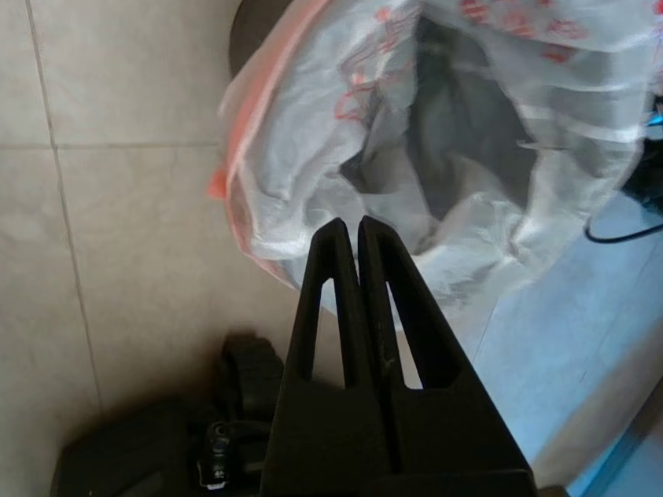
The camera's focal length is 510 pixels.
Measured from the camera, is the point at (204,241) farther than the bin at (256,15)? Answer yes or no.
yes
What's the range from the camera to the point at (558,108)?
approximately 341 mm
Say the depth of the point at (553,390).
approximately 1064 mm
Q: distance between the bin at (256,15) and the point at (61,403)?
approximately 548 mm
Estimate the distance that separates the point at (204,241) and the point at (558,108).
approximately 402 mm
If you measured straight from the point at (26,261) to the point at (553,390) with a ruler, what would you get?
approximately 987 mm
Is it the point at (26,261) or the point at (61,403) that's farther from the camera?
the point at (61,403)
